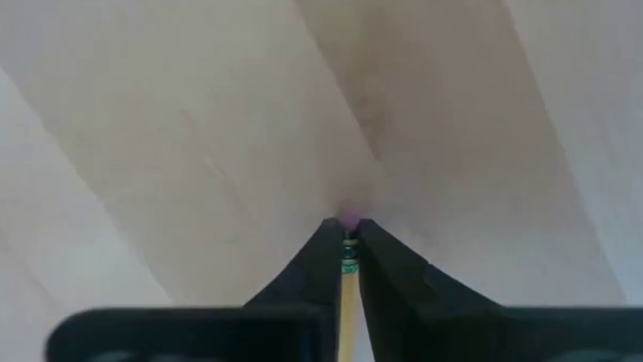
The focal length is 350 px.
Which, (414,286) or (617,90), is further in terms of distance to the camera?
(617,90)

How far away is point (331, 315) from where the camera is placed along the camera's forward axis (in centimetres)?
6.1

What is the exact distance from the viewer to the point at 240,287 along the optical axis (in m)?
0.12

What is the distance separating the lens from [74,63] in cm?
10.8

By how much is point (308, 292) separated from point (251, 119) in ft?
0.20

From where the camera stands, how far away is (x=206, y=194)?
0.378 ft

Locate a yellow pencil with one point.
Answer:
(348,301)

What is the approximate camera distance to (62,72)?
0.11 meters

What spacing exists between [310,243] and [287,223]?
0.098 feet

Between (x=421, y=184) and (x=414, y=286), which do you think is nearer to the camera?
(x=414, y=286)

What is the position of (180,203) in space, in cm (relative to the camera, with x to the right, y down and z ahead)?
(-4.8, 0.8, 11.7)

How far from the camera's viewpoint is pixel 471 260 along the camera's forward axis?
0.363 feet

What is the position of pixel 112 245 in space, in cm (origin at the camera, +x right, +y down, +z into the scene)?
(-7.7, 2.4, 12.5)

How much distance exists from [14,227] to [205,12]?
0.360ft

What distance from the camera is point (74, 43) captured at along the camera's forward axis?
0.348 feet

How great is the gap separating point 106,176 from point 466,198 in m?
0.12

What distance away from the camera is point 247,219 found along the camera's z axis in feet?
0.38

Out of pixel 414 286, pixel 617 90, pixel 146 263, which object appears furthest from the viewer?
pixel 146 263
